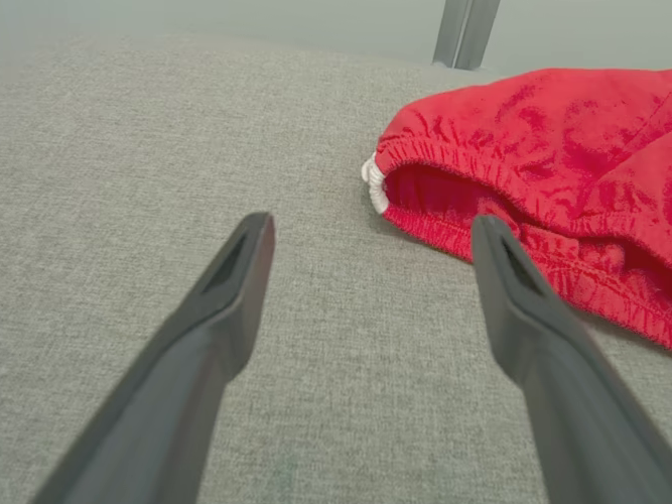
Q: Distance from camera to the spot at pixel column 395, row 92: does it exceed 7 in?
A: yes
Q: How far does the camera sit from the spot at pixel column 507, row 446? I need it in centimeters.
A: 16.9 cm
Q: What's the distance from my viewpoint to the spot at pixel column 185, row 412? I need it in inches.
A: 2.7 in
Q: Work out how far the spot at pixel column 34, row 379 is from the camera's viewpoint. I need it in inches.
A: 6.8 in
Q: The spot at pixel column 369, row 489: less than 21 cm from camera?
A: yes
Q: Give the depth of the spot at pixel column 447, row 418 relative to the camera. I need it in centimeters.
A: 17.3 cm
